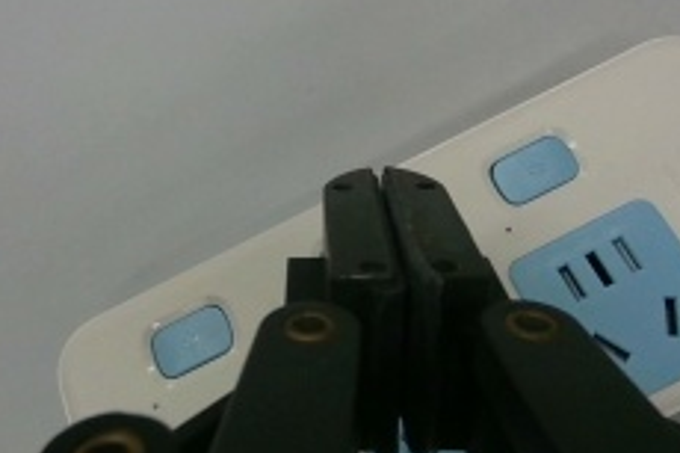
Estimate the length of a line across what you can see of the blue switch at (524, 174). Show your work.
Actual size ≈ 1.9 cm
Opposite edges: (496, 188), (571, 151)
Size in the image = √((571 - 496)² + (188 - 151)²) = 84 px
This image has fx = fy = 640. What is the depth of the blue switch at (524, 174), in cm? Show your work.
Distance = focal length · actual size / size in the image = 640 · 1.9 / 84 = 14.5 cm
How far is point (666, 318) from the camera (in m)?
0.127
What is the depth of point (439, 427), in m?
0.079
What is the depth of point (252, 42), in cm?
20.3
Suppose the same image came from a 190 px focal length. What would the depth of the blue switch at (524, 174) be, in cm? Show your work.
Distance = focal length · actual size / size in the image = 190 · 1.9 / 84 = 4.3 cm
